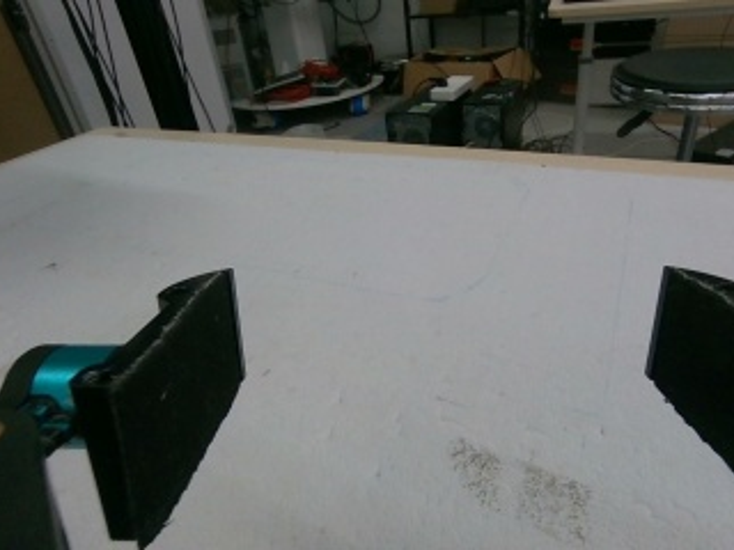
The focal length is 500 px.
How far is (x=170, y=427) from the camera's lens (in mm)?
73

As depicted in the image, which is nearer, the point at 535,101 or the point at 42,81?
the point at 42,81

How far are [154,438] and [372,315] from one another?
0.199 metres

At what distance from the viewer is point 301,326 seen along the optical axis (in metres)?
0.267

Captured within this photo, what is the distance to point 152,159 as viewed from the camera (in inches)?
21.63

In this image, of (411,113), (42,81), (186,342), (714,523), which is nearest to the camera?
(186,342)

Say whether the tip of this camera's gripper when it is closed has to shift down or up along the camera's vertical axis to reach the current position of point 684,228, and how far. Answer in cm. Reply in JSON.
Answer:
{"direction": "up", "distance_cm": 3.5}

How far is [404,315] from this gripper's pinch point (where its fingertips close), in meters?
0.152

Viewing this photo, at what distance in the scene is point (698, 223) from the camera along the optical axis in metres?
0.300

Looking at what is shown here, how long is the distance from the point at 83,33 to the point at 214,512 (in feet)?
4.575

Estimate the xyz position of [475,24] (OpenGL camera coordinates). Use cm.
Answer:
(64.1, 147.4, -288.2)

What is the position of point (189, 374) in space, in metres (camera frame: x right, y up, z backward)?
(-0.028, -0.016, -0.080)

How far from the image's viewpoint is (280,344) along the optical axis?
25.6cm

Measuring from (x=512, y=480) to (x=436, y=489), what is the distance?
1.07 inches

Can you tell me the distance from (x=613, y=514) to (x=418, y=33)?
3360 mm

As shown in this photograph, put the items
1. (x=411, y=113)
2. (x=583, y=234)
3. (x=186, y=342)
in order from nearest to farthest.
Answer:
(x=186, y=342)
(x=583, y=234)
(x=411, y=113)

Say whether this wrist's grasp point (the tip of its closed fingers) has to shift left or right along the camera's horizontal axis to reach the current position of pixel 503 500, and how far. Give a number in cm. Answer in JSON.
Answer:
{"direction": "right", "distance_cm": 3.3}

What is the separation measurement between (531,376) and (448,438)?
49mm

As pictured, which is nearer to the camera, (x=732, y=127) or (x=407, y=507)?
(x=407, y=507)

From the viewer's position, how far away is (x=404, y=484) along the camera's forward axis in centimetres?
17.9

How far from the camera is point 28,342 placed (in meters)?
0.287

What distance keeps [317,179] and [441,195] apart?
119 millimetres

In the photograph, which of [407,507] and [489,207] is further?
[489,207]

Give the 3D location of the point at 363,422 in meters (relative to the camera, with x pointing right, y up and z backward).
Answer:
(-0.001, -0.061, -0.206)

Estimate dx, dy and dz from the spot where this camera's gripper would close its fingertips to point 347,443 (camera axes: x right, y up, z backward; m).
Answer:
(-0.022, -0.061, -0.087)

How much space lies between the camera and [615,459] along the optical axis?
17.6 cm

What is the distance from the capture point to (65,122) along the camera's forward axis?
1.817 meters
